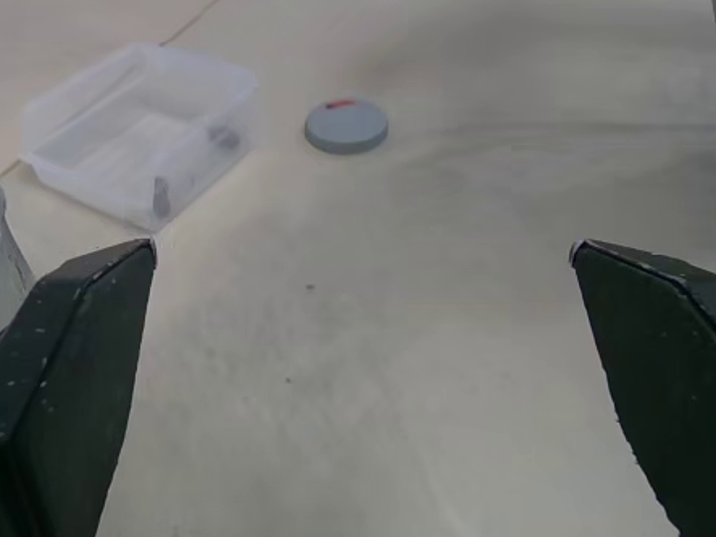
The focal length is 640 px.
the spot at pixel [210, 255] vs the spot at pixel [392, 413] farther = spot at pixel [210, 255]
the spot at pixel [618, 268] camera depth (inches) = 4
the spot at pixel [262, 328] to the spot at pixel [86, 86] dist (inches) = 8
